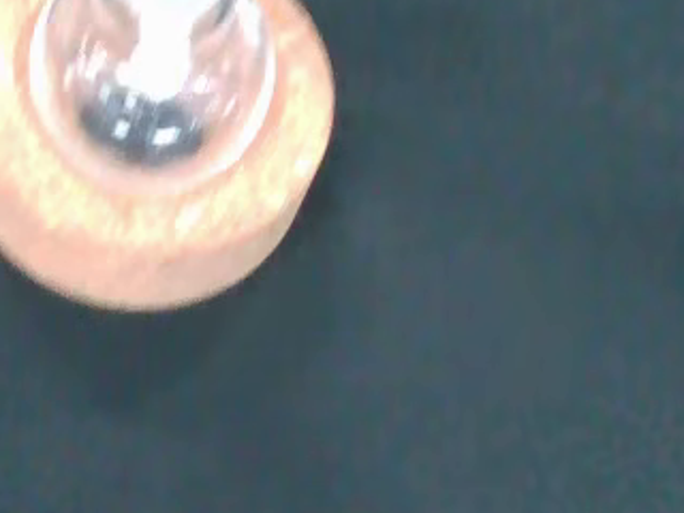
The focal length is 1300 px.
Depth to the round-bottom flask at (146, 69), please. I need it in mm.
approximately 254 mm
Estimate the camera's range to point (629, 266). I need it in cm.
approximately 31.9 cm
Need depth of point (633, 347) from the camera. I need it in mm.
approximately 310 mm
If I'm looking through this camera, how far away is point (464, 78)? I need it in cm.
approximately 32.9 cm
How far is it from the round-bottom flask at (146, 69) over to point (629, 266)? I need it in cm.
approximately 13.2 cm
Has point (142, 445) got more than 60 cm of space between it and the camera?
no
